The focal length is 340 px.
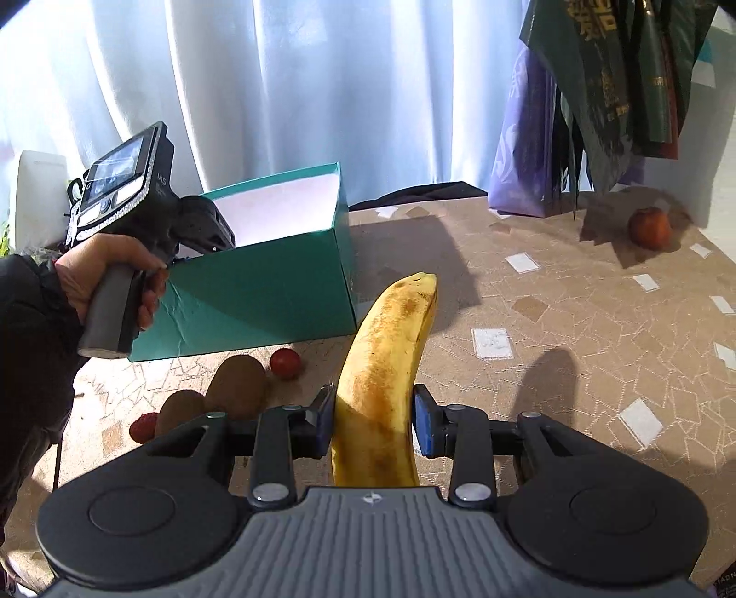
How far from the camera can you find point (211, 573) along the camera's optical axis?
34 millimetres

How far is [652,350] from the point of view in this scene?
25.0 centimetres

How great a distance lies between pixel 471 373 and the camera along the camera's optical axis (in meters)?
0.274

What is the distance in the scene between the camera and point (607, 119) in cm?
26.9

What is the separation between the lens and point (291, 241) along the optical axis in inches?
10.29

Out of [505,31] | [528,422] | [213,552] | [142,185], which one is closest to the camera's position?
[213,552]

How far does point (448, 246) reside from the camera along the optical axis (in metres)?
0.430

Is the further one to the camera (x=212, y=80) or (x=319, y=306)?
(x=212, y=80)

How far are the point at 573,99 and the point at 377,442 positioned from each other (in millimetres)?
338

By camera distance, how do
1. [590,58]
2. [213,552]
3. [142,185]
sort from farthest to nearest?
1. [590,58]
2. [142,185]
3. [213,552]

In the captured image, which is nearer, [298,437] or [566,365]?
[298,437]

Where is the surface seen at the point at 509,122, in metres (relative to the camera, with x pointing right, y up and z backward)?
(0.182, 0.250, -0.381)

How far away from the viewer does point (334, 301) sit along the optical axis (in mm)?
302

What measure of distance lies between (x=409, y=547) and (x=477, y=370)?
24.6 cm

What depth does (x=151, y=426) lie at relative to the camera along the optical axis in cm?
23.3

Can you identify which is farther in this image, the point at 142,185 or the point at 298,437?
the point at 142,185

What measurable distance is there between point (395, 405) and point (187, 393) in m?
0.211

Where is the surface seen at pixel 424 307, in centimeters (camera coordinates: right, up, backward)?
(2.2, 0.1, -14.4)

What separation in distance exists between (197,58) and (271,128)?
0.643ft

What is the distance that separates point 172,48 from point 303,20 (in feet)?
0.730

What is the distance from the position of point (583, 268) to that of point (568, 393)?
0.195 metres

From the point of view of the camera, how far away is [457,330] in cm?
31.4

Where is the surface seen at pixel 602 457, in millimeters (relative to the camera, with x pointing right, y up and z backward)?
(51, -33, -58)
